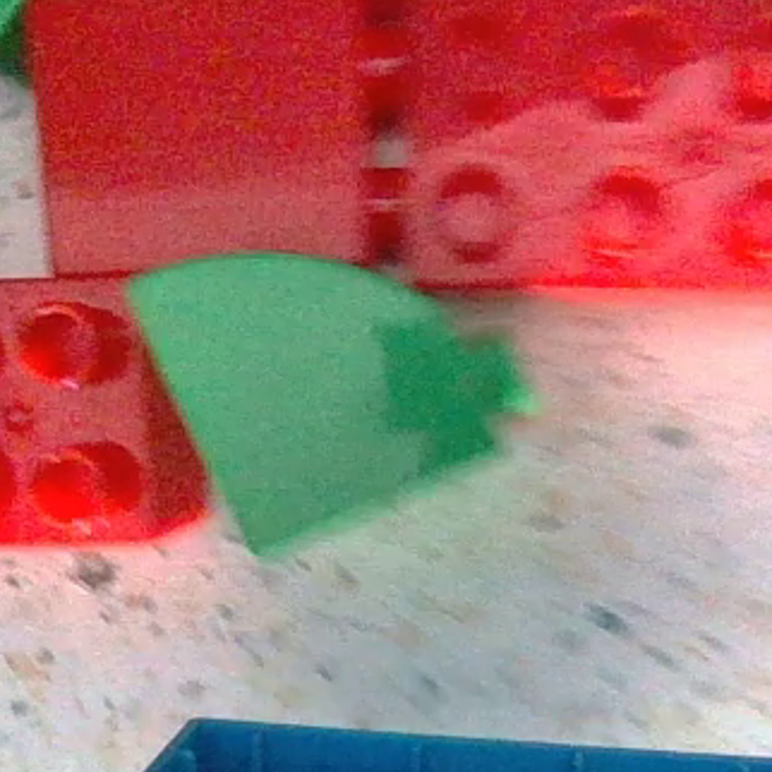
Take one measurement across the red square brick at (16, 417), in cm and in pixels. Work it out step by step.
True size ≈ 3.1 cm
Edge pixels: (11, 280), (21, 545)
Size in the image = √((21 - 11)² + (545 - 280)²) = 265 px
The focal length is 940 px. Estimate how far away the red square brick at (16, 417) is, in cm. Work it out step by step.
Distance = focal length × true size / size in the image = 940 × 3.1 / 265 = 11.0 cm
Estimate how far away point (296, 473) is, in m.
0.095
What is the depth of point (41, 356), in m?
0.106
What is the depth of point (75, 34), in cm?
10.4
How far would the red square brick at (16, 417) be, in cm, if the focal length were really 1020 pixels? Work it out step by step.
Distance = focal length × true size / size in the image = 1020 × 3.1 / 265 = 11.9 cm
